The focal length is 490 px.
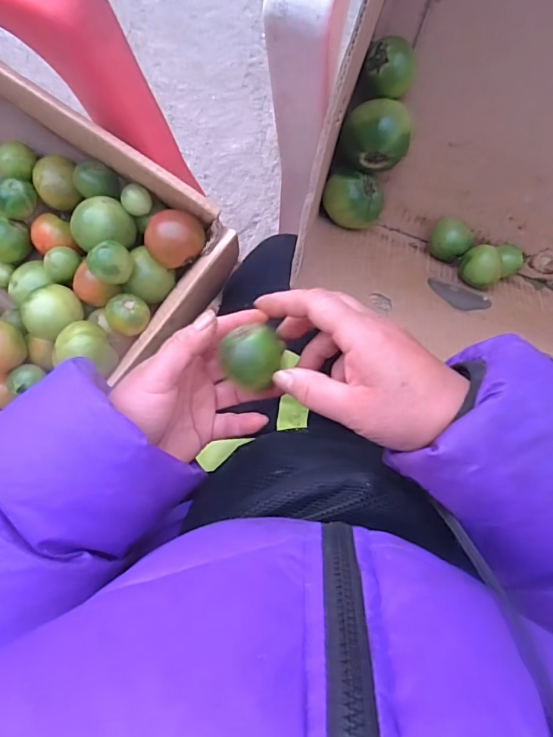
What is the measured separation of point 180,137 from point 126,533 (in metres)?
0.968

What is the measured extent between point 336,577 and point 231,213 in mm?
918

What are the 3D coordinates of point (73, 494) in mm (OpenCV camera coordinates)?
(-114, 71, 272)

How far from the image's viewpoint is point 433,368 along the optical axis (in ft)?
0.895

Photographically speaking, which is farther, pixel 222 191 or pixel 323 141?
pixel 222 191

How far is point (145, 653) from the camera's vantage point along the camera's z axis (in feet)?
0.523

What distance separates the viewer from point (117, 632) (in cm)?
17.0

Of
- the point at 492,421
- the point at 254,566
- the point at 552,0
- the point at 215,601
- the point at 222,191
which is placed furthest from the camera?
the point at 222,191

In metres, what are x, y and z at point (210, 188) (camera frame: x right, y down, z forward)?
(-0.137, -0.377, 1.016)

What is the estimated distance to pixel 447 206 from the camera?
0.535 meters

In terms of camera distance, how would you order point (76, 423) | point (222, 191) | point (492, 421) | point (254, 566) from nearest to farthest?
point (254, 566)
point (492, 421)
point (76, 423)
point (222, 191)

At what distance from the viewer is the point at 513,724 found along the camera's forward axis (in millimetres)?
138

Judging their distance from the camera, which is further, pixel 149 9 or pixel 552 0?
pixel 149 9

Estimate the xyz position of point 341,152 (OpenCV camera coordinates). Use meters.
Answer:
(0.065, -0.216, 0.484)

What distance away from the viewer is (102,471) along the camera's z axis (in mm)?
272

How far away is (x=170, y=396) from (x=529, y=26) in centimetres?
47.2

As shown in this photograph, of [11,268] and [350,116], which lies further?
[11,268]

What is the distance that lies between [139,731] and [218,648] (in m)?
0.032

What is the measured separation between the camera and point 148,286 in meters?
0.471

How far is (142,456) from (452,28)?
1.536 feet

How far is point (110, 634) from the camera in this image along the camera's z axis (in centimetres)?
17.0

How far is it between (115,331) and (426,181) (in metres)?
0.363

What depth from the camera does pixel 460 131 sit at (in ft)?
1.640
